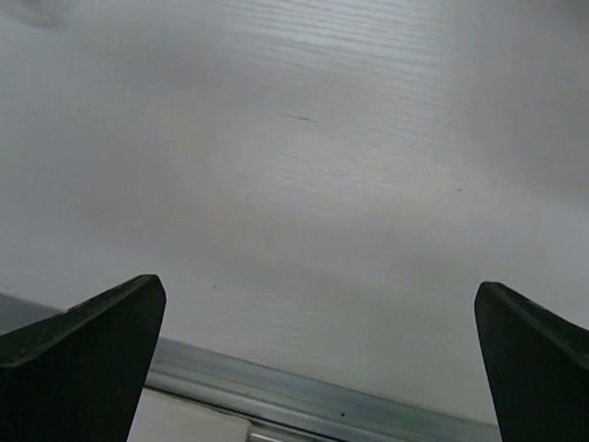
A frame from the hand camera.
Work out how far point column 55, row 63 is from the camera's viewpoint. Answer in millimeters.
Approximately 348 mm.

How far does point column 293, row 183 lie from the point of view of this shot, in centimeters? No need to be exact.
Approximately 32 cm.

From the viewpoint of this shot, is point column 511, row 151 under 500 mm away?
Yep.

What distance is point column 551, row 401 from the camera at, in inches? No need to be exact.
Approximately 4 in.

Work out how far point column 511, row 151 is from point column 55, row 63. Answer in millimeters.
Approximately 290 mm.

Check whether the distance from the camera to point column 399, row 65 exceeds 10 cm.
Yep.

